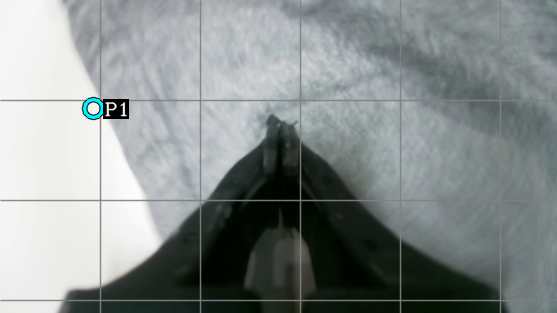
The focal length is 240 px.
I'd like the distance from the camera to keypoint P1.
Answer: 15.0 cm
